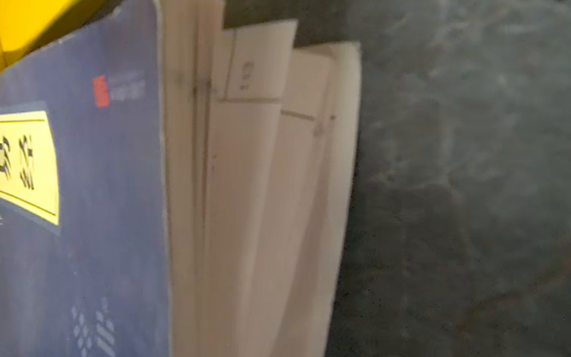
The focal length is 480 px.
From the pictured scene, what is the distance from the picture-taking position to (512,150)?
0.078 meters

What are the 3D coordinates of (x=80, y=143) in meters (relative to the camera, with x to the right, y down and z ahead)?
(-0.048, -0.008, 0.106)

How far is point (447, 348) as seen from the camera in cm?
8.9

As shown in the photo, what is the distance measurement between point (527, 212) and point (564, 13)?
0.081ft

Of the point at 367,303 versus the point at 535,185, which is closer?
the point at 535,185

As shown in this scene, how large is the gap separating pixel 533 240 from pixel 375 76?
34 mm

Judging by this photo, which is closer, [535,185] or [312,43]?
[535,185]

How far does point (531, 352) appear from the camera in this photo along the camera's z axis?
8.0 cm

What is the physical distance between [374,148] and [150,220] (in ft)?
0.137

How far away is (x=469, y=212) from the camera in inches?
3.29

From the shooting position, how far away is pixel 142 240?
8.6cm

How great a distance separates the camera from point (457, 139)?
8.3 centimetres

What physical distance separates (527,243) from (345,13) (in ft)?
0.151

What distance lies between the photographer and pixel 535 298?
0.079 metres

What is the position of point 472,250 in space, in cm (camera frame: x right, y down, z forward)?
(2.8, 1.1, 8.4)

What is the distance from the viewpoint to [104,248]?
0.325 ft

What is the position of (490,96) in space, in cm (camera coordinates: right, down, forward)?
(2.8, -1.0, 7.9)

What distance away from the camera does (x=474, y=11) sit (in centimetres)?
7.9

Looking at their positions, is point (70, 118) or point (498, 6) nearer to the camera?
point (498, 6)

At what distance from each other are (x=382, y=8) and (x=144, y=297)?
0.205 ft
